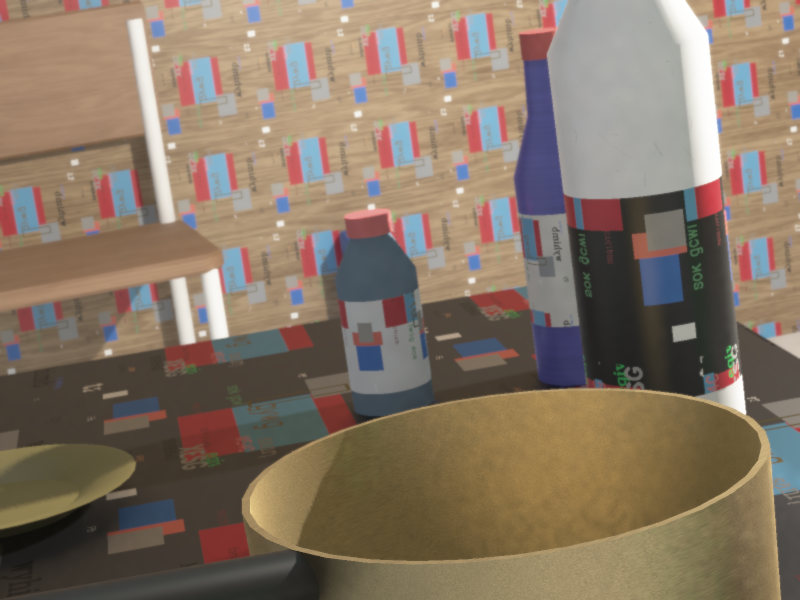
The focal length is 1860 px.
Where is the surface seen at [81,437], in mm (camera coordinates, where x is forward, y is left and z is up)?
(1268, 217, -94)

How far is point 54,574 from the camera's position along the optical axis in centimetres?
100.2

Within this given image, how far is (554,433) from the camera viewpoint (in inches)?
31.45

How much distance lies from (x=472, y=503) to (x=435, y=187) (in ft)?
8.87

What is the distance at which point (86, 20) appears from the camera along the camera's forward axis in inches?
126.19

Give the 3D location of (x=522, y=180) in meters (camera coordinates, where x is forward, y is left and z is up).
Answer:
(1.209, -0.080, 0.078)

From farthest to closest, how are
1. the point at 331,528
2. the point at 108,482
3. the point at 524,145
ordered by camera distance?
the point at 524,145 → the point at 108,482 → the point at 331,528

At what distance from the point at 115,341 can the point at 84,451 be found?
2.21m

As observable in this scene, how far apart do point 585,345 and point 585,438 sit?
257 mm

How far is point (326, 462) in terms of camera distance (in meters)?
0.77

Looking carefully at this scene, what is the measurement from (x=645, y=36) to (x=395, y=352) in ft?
1.03

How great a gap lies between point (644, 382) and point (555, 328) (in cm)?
20.5

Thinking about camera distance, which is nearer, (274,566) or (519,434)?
(274,566)

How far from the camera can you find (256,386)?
133.8 centimetres

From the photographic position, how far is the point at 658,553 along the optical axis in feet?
2.03

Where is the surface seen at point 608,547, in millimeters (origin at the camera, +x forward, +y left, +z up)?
(612, -69, -81)

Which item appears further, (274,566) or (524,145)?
(524,145)

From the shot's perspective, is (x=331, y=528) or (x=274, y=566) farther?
(x=331, y=528)

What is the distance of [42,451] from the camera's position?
119.4 cm

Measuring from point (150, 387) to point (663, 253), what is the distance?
0.51 meters

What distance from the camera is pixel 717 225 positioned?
1018 millimetres

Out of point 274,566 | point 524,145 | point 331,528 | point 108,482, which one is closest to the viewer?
point 274,566

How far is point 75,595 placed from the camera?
0.59 meters
